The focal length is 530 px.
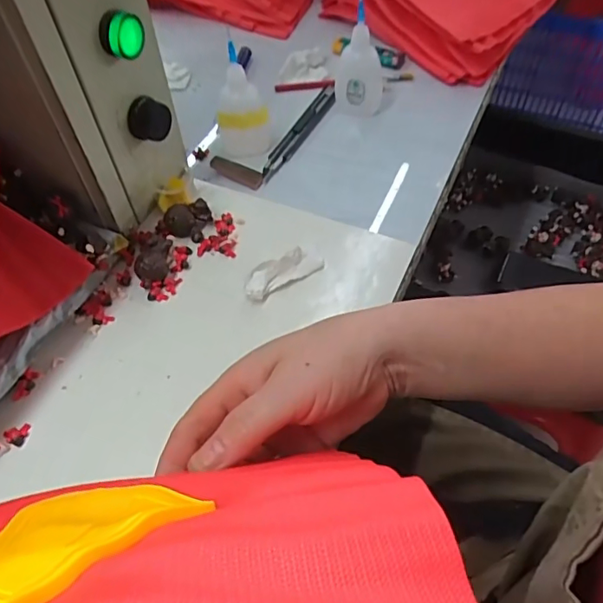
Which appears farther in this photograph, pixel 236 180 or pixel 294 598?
pixel 236 180

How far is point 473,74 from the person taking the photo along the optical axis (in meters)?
0.536

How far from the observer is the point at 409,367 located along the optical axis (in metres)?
0.293

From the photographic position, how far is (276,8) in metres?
0.606

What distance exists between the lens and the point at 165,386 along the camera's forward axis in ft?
1.170

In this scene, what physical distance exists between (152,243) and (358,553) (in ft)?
0.989

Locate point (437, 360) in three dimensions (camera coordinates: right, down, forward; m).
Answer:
(0.076, 0.033, 0.294)

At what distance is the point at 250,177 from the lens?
1.544ft

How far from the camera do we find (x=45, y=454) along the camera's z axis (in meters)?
0.334

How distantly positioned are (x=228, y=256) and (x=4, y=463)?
20.9cm

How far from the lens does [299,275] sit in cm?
40.4

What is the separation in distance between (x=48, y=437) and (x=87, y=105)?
219 millimetres

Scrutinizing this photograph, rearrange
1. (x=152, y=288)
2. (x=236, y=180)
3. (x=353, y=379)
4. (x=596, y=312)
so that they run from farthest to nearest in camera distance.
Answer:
1. (x=236, y=180)
2. (x=152, y=288)
3. (x=596, y=312)
4. (x=353, y=379)

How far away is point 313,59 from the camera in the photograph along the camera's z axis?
22.12 inches

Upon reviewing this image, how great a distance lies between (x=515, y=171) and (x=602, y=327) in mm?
615

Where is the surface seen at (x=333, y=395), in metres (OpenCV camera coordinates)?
(0.016, 0.047, 0.262)

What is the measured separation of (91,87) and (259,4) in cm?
33.5

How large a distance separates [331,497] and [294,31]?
0.563 metres

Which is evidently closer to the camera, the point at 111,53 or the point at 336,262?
the point at 111,53

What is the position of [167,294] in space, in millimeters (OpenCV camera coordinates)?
(-102, -6, 399)

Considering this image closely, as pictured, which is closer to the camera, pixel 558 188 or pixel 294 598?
pixel 294 598

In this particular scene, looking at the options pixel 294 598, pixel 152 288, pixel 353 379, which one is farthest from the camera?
pixel 152 288

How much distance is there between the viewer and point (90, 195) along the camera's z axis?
0.389 meters
